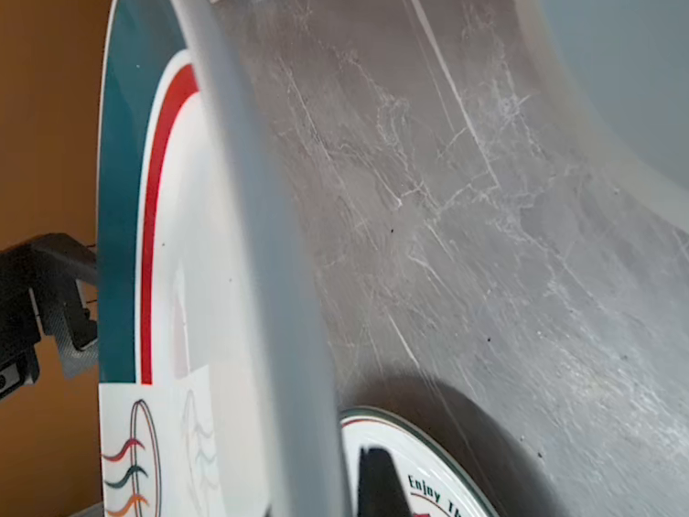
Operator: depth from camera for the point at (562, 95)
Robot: 6.2 in
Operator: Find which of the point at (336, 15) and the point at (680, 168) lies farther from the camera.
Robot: The point at (336, 15)
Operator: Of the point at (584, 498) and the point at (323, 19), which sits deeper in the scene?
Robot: The point at (323, 19)
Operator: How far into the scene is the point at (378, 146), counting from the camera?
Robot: 14.0 in
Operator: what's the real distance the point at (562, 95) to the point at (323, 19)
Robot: 9.7 in
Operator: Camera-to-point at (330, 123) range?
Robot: 15.2 in
